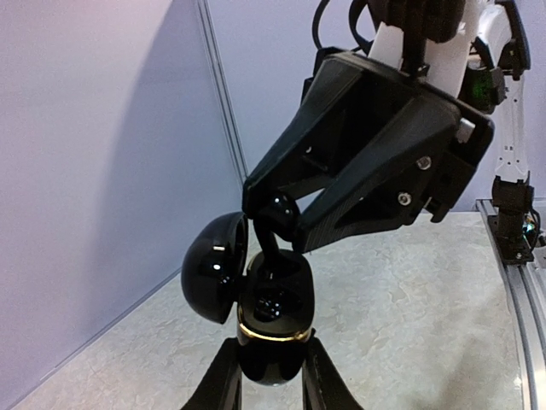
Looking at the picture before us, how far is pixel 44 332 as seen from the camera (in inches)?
16.16

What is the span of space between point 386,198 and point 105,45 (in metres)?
0.712

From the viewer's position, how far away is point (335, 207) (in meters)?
0.088

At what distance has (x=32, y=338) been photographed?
38.5 centimetres

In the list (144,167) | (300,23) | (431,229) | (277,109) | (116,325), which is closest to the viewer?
(116,325)

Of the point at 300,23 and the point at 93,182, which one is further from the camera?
the point at 300,23

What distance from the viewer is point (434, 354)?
308 mm

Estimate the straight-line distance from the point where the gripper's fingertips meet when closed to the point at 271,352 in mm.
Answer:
23

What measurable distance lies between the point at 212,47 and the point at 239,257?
0.943 meters

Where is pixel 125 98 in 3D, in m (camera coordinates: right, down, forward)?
(-0.348, -0.245, 0.610)

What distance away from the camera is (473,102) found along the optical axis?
0.185m

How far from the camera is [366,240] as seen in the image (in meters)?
0.639

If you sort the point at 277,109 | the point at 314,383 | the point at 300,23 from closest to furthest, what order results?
the point at 314,383
the point at 300,23
the point at 277,109

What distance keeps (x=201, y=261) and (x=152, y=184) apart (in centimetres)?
65.4

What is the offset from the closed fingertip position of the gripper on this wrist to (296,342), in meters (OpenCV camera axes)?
(0.007, -0.013, -0.017)

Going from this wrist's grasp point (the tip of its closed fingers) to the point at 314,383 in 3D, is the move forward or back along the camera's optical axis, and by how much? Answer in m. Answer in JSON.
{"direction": "back", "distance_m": 0.024}

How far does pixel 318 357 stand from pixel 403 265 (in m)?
0.507

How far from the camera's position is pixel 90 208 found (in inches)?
20.94

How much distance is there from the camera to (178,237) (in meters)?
0.748

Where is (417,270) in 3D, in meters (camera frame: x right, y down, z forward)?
(0.275, 0.130, 0.487)

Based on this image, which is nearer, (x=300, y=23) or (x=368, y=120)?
(x=368, y=120)

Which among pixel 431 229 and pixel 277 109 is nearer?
pixel 431 229

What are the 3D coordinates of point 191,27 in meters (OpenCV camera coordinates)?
(-0.253, -0.552, 0.792)

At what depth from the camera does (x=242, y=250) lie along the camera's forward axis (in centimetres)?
9.8

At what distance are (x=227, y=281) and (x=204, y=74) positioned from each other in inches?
35.22

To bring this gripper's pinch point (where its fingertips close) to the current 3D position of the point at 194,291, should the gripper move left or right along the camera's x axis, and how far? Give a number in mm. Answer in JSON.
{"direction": "left", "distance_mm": 25}

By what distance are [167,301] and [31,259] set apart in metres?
0.302
